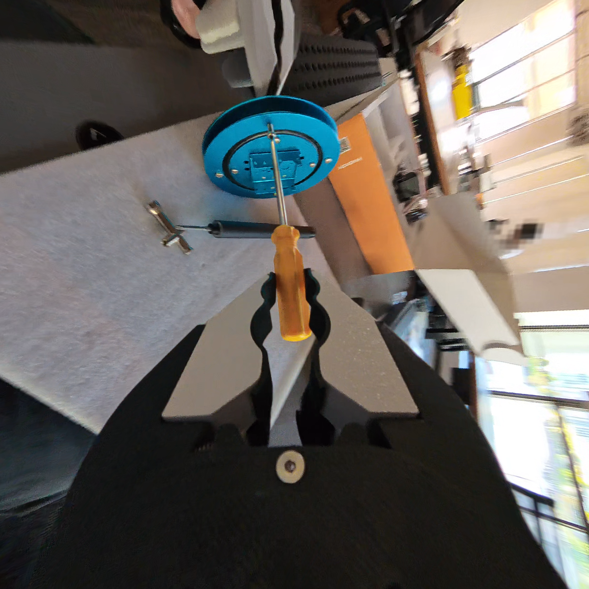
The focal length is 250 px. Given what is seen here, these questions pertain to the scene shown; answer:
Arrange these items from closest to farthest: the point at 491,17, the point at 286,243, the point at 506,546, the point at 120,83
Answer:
the point at 506,546
the point at 286,243
the point at 120,83
the point at 491,17

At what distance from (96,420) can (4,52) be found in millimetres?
228

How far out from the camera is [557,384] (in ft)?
9.93

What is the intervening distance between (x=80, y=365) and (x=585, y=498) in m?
3.90

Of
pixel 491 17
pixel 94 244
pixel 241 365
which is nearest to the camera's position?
pixel 241 365

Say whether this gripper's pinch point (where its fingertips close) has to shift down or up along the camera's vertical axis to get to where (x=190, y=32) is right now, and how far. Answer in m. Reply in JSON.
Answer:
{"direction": "up", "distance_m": 0.214}

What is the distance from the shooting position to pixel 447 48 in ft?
13.01

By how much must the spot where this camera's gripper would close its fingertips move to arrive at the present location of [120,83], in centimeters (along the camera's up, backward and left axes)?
(15.0, -3.8, 13.3)

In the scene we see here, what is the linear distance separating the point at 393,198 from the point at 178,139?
392mm

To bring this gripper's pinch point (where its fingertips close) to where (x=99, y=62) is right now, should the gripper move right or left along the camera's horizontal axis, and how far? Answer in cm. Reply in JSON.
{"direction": "left", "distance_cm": 14.2}

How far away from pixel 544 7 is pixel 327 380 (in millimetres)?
7556

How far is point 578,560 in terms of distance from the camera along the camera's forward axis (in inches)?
79.55

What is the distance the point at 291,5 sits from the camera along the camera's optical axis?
0.639ft

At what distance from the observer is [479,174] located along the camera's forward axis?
3.26 metres

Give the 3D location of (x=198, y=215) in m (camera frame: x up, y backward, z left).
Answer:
(0.073, -0.229, 0.089)

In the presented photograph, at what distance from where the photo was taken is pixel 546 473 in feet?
8.17

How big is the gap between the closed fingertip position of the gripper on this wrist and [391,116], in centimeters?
62.9

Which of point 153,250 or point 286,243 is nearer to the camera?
point 286,243

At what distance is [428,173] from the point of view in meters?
1.39

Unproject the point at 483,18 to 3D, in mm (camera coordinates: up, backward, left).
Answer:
(4954, -4432, -3397)

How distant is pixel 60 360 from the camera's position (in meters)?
0.15

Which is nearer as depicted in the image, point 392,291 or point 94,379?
point 94,379

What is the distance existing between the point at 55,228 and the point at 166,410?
0.16 m

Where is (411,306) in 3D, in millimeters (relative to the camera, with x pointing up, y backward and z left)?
(-27, -574, -271)

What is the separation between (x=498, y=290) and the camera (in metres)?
0.69

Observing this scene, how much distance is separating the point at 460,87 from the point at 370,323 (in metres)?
3.24

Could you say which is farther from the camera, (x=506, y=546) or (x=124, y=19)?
(x=124, y=19)
